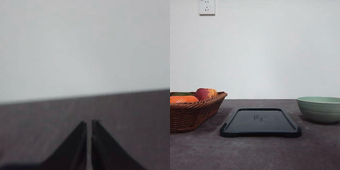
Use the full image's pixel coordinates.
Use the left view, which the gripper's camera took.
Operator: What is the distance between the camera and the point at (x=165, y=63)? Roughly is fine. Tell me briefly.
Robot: 68 cm or so.
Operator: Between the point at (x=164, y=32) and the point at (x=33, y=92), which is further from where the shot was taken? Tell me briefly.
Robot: The point at (x=33, y=92) is more distant.
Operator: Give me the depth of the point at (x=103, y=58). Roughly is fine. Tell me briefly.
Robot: The point at (x=103, y=58) sits about 72 cm away.
